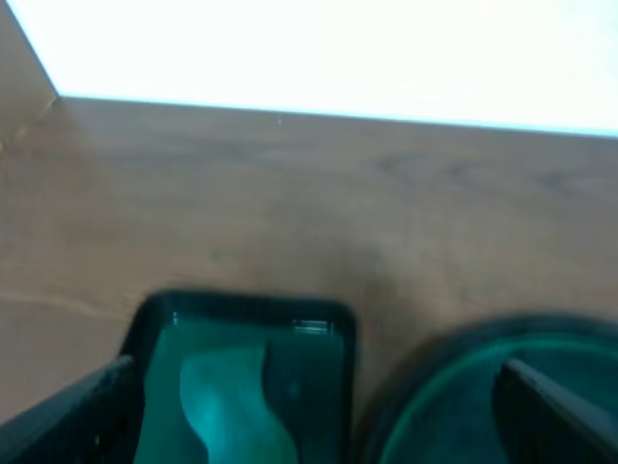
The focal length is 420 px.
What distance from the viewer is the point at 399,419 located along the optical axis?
0.326m

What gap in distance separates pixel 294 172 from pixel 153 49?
10.46 inches

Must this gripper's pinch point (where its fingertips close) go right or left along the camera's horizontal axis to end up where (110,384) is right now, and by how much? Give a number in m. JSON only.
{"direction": "left", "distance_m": 0.040}

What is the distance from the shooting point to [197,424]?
31.7 cm

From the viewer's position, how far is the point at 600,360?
13.70 inches

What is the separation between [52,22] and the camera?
0.574 metres

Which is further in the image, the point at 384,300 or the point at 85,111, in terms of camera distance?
the point at 85,111

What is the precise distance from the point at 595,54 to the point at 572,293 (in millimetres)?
281

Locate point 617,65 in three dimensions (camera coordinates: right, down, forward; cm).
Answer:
(35.7, -19.3, 47.2)

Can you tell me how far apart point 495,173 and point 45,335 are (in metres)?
0.519

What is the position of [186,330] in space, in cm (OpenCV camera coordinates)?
(-11.4, 9.2, 39.1)

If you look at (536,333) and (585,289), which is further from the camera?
(585,289)

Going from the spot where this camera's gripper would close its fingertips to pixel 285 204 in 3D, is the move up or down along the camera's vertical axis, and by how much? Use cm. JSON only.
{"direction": "up", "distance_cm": 6.6}

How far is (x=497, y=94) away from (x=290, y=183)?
28.8cm

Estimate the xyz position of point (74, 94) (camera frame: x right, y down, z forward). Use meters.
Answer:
(-0.372, -0.217, 0.666)

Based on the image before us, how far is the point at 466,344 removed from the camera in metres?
0.360

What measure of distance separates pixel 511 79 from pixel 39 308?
588 mm

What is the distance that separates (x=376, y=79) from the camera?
0.544 m

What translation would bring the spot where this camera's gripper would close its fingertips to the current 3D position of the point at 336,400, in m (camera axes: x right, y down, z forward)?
(0.022, 0.104, 0.247)

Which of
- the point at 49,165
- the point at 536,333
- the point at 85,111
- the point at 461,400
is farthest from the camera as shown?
the point at 85,111

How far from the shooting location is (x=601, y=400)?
32.8 centimetres

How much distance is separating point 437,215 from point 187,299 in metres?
0.281

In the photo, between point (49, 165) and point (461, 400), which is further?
point (49, 165)

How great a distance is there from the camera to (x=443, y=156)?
0.532 metres

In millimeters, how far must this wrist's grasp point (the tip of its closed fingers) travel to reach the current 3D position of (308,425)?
265

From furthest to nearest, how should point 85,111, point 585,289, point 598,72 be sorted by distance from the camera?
point 85,111, point 598,72, point 585,289

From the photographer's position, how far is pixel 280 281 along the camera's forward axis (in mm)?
424
